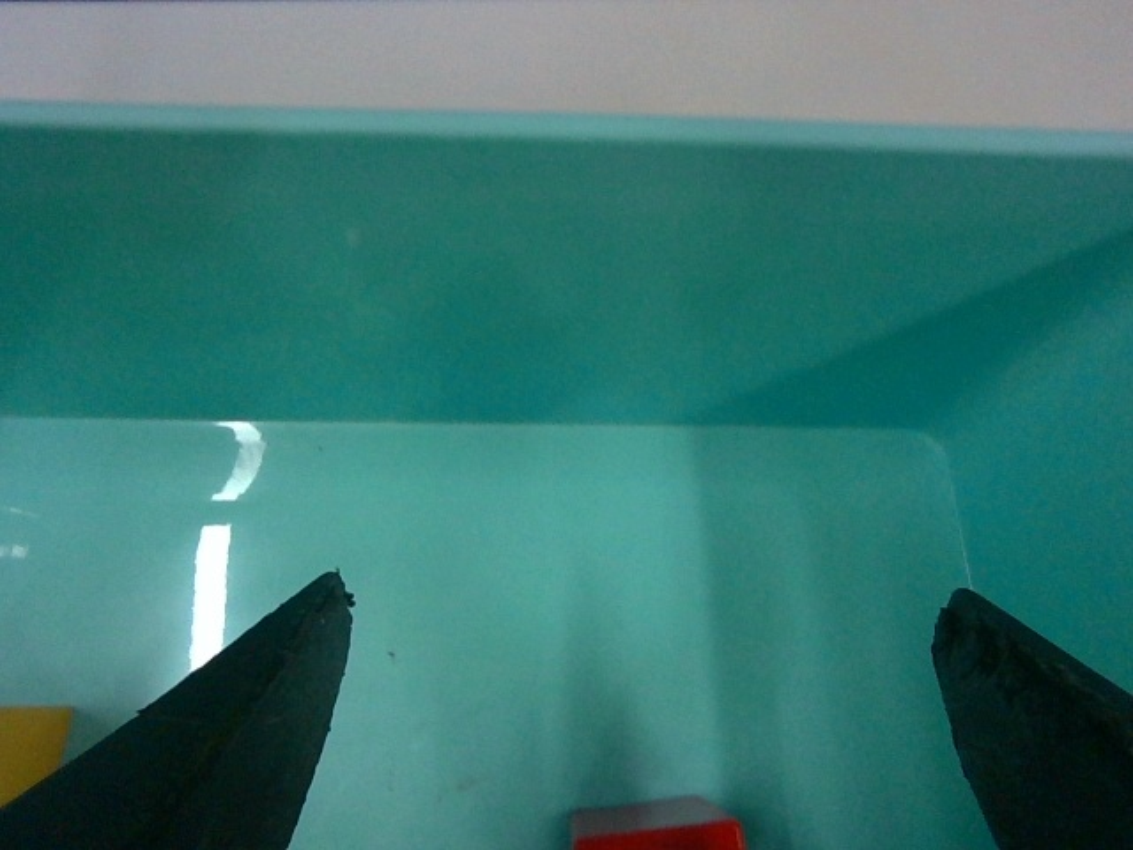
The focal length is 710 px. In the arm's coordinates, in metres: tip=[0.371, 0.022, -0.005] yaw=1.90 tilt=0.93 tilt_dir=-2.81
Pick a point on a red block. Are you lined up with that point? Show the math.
Red block: at (655, 826)
Spot straight below the gripper: (615, 662)
Offset right in the picture ≈ 0.006 m
Offset up in the picture ≈ -0.033 m
Picture right, in the arm's axes = (cos(yaw), sin(yaw)) = (cos(1.90), sin(1.90)) = (-0.323, 0.946)
Picture up, in the arm's axes = (-sin(yaw), cos(yaw)) = (-0.946, -0.323)
Move = offset right × picture right + offset up × picture up = 0.006 × (-0.323, 0.946) + (-0.033) × (-0.946, -0.323) = (0.029, 0.016) m
New position = tip + move = (0.371, 0.022) + (0.029, 0.016) = (0.400, 0.038) m
Length of the move = √(0.029² + 0.016²) = 0.033 m
Lined up (within 0.02 m)? 0.033 ≥ 0.02, so no
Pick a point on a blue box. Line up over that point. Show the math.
Blue box: at (533, 285)
Spot straight below the gripper: (615, 662)
Offset right in the picture ≈ -0.019 m
Offset up in the picture ≈ 0.061 m
Picture right, in the arm's axes = (cos(yaw), sin(yaw)) = (cos(1.90), sin(1.90)) = (-0.323, 0.946)
Picture up, in the arm's axes = (-sin(yaw), cos(yaw)) = (-0.946, -0.323)
Move = offset right × picture right + offset up × picture up = -0.019 × (-0.323, 0.946) + 0.061 × (-0.946, -0.323) = (-0.052, -0.038) m
New position = tip + move = (0.371, 0.022) + (-0.052, -0.038) = (0.319, -0.016) m
Length of the move = √((-0.052)² + (-0.038)²) = 0.064 m
Lined up before the move (within 0.02 m)? 0.064 ≥ 0.02, so no
